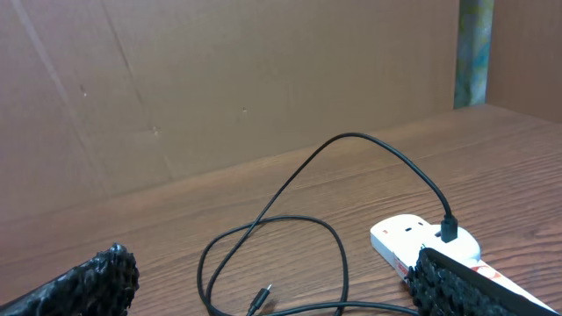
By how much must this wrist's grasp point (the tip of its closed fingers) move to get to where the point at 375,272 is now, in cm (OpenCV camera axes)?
(10.4, 8.9, 20.9)

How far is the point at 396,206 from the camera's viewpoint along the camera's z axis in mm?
392

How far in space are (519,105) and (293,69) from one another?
1.502 ft

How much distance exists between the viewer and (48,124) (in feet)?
1.835

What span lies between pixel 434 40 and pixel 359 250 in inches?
19.30

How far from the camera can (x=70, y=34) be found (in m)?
0.508

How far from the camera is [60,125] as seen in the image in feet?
1.848

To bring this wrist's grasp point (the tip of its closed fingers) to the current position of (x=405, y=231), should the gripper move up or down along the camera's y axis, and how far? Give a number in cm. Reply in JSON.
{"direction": "down", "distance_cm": 4.7}

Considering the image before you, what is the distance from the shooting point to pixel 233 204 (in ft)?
1.606

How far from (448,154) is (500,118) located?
7.23 inches

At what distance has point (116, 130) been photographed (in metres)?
0.579

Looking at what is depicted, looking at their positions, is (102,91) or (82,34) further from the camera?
(102,91)

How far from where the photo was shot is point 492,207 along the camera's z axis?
0.351 m

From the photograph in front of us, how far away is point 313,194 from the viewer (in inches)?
18.30

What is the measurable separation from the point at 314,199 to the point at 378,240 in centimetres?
14.6

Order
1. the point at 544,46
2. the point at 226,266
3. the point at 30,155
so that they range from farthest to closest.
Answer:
the point at 30,155, the point at 544,46, the point at 226,266

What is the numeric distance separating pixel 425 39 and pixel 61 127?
761 mm

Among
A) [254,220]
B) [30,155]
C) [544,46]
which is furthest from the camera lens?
[30,155]

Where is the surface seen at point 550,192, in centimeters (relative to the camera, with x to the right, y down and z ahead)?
(34.0, 4.5, 35.3)

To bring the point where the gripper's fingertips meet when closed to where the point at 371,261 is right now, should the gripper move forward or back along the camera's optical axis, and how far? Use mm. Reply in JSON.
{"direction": "forward", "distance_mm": 224}

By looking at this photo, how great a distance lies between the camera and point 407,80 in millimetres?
614

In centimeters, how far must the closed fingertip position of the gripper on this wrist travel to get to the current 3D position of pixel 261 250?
29.2

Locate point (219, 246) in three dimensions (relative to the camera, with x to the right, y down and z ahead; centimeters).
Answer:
(-8.3, 12.5, 39.9)

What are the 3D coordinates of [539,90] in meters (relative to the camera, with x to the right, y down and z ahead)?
(0.480, -0.121, 0.519)

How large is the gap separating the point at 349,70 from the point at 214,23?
28.4cm

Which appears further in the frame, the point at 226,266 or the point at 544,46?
the point at 544,46
